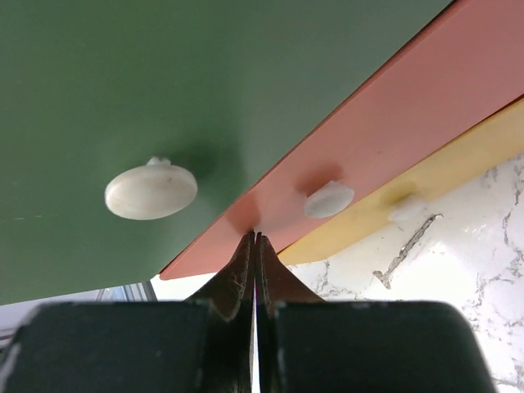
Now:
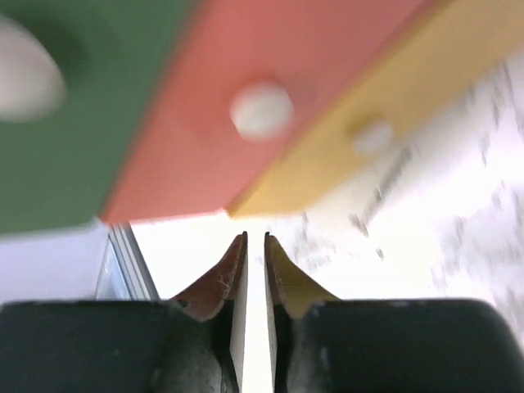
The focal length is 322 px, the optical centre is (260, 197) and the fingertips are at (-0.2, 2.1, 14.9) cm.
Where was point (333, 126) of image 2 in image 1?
[374, 197]
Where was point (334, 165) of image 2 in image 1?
[366, 227]
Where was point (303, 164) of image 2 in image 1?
[339, 225]
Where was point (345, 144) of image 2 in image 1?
[379, 211]
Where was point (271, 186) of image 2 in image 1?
[305, 241]
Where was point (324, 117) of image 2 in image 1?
[370, 193]
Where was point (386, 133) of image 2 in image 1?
[419, 205]
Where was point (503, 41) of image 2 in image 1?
out of view
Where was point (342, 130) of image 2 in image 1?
[380, 200]
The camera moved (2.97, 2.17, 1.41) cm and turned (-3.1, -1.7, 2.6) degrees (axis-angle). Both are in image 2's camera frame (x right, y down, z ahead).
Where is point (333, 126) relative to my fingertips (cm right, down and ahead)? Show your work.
Match in image 1: (374, 197)
Lens distortion: small
Corrected for the turn = (374, 197) rotated by (3.1, 1.7, -2.6) degrees = (385, 174)
Parallax in x = 385 - 333 = 52 px
Pixels from centre = 385 - 260 = 125 px
Depth = (focal length · move right - pixels from centre · move ahead) / parallax = (322 · 2.97 - 125 · 1.41) / 52 = (956.34 - 176.25) / 52 = 780.09 / 52 = 15.0 cm
Right of the camera = (x - centre x) · depth / focal length = (333 - 260) · 15.0 / 322 = 3.4 cm
Down from the camera = (y - centre y) · depth / focal length = (126 - 197) · 15.0 / 322 = -3.3 cm
From the fingertips = (right, down, depth) - fingertips = (3.4, -3.3, 15.0) - (-0.2, 2.1, 14.9) = (3.6, -5.4, 0.1) cm
If I closed now, would that point be between the fingertips? no
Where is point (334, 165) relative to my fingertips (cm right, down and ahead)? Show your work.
Match in image 1: (366, 227)
Lens distortion: small
Corrected for the turn = (366, 227) rotated by (3.1, 1.7, -2.6) degrees = (377, 205)
Parallax in x = 377 - 334 = 43 px
Pixels from centre = 377 - 260 = 117 px
Depth = (focal length · move right - pixels from centre · move ahead) / parallax = (322 · 2.97 - 117 · 1.41) / 43 = (956.34 - 164.97) / 43 = 791.37 / 43 = 18.4 cm
Right of the camera = (x - centre x) · depth / focal length = (334 - 260) · 18.4 / 322 = 4.2 cm
Down from the camera = (y - centre y) · depth / focal length = (165 - 197) · 18.4 / 322 = -1.8 cm
From the fingertips = (right, down, depth) - fingertips = (4.2, -1.8, 18.4) - (-0.2, 2.1, 14.9) = (4.4, -3.9, 3.5) cm
If I closed now, would that point be between the fingertips? no
